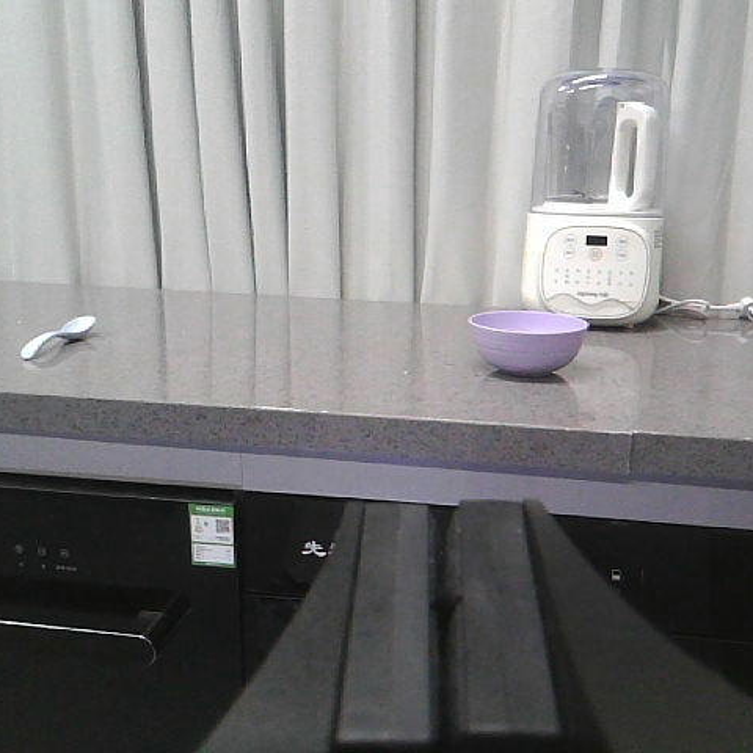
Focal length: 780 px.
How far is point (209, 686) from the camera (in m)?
0.809
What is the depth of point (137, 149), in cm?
136.8
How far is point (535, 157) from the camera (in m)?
1.240
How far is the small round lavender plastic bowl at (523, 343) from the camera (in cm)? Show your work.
True size ≈ 11.5 cm
Endpoints: (476, 343), (582, 343)
Size in the image = 582 - 476 = 106 px
Depth = focal length * true size / size in the image = 780 * 11.5 / 106 = 84.6 cm
